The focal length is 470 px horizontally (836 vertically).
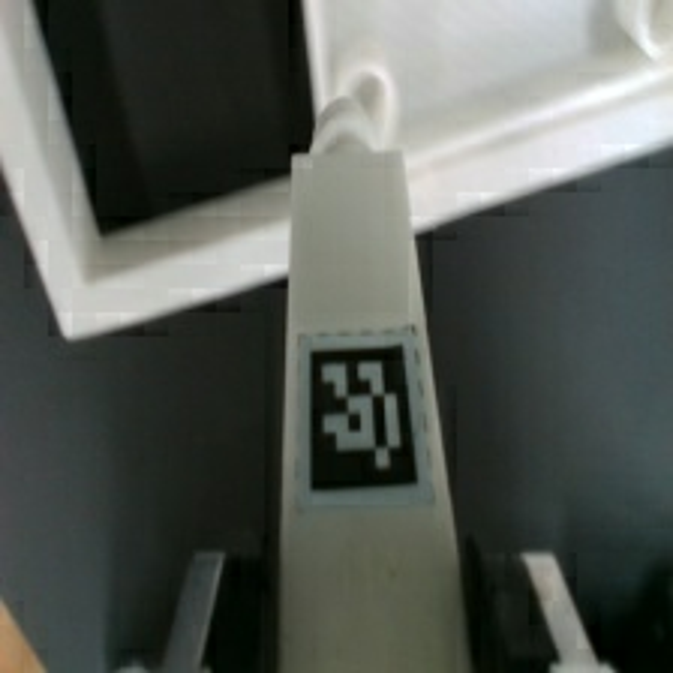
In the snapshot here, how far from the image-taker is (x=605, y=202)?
1.059 ft

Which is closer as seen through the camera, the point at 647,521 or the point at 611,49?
the point at 611,49

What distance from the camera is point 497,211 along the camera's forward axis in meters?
0.317

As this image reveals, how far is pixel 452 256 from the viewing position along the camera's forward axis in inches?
12.89

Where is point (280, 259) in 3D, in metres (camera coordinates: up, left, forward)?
(0.024, 0.036, 0.280)

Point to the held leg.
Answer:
[368,362]

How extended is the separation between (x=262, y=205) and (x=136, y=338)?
107 mm

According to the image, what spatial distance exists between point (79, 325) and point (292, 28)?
6.28 inches

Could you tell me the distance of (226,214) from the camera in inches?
11.31

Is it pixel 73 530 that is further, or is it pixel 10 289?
pixel 73 530

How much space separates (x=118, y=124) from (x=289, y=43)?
0.332 ft

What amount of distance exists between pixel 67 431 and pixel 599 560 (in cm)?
47.9

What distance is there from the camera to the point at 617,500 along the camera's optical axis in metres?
0.442

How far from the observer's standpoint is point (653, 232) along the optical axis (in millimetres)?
337

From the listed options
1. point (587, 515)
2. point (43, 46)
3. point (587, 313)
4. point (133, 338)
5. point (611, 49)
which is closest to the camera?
point (43, 46)

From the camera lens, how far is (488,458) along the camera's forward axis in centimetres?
40.4

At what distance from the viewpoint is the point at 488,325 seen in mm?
353

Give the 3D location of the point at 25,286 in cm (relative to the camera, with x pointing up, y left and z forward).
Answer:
(1.6, 19.8, 29.9)
